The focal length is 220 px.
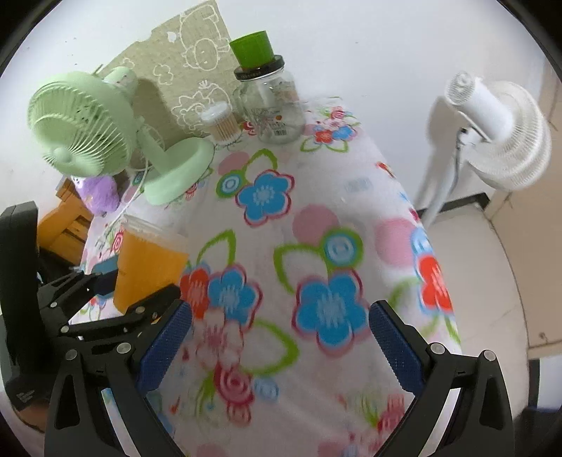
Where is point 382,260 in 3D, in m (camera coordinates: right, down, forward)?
(0.107, 0.021, 0.207)

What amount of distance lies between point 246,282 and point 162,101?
1.319 ft

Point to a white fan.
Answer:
[498,129]

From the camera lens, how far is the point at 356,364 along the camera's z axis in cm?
16.9

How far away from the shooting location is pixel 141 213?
14.55 inches

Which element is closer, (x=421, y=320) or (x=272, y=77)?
(x=421, y=320)

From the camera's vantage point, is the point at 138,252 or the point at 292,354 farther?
the point at 292,354

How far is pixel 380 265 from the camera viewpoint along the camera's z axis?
0.672 feet

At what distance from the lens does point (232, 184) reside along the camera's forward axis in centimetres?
31.9

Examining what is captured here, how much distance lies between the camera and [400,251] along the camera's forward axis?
205 millimetres

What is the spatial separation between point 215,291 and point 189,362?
0.311 ft

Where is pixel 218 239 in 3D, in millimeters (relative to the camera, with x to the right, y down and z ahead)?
(-81, 0, 278)

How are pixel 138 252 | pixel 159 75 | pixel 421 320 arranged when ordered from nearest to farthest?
pixel 138 252 → pixel 421 320 → pixel 159 75

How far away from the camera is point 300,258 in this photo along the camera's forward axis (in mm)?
234

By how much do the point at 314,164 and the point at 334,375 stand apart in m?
0.26

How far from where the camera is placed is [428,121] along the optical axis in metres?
0.43

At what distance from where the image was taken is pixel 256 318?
21.7cm

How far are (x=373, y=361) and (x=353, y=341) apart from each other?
29 millimetres

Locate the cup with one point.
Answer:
(149, 266)
